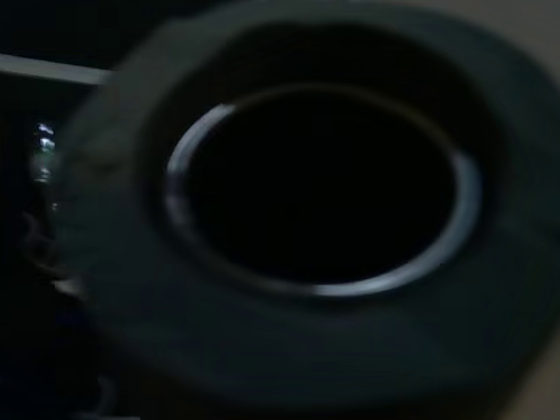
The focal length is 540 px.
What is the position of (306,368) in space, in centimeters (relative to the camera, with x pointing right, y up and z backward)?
(0.2, -1.0, -3.5)

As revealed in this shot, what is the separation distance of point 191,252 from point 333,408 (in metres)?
0.014

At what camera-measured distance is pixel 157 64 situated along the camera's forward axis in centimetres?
4.5

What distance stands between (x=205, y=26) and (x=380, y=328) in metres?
0.029

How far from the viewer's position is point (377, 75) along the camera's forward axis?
0.151 ft

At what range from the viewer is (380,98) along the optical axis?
0.045 m

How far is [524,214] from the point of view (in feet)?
0.131

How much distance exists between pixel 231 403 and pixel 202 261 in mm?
10

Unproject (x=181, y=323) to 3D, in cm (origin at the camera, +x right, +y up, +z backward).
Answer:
(-0.7, -0.8, -3.6)

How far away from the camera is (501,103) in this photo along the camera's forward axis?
0.043 m

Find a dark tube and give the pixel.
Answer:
[328, 209]

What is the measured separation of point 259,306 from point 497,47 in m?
0.029

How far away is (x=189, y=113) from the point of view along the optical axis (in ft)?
0.144

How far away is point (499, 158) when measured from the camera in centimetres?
4.2

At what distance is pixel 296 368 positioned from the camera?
0.035m
